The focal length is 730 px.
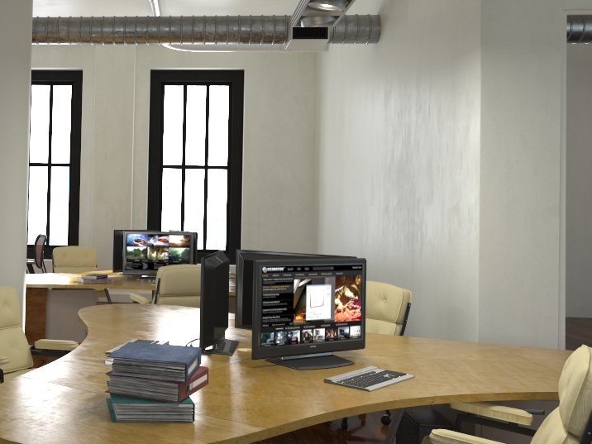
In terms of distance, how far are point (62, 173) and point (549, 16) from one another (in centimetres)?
1482

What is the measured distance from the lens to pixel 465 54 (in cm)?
602

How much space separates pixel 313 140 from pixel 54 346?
855cm

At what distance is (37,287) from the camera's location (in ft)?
23.8

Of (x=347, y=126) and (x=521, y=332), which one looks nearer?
(x=521, y=332)

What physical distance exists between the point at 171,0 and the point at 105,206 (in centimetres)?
370

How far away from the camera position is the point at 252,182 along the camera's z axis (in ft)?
40.8

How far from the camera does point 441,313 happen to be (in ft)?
21.3

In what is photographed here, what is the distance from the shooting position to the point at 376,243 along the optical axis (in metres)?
8.55

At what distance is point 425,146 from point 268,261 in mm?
3416

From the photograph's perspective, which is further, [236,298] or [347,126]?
[347,126]

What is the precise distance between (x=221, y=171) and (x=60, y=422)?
1783cm

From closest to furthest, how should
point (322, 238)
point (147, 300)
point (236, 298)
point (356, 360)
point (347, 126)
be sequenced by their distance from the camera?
point (356, 360)
point (236, 298)
point (147, 300)
point (347, 126)
point (322, 238)

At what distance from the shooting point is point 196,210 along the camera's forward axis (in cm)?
1999

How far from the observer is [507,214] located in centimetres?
577

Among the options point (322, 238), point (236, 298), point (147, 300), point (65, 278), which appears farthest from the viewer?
point (322, 238)

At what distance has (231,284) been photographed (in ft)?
27.1

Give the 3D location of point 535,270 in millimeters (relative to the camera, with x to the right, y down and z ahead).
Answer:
(1626, 335, 5798)

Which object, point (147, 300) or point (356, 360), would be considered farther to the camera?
point (147, 300)

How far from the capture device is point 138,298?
7.11 meters

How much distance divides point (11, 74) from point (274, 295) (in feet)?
10.2

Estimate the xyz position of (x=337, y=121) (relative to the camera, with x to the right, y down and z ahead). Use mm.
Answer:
(559, -1407, 10738)

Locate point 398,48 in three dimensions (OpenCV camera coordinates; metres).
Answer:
(0.99, -1.75, 7.81)
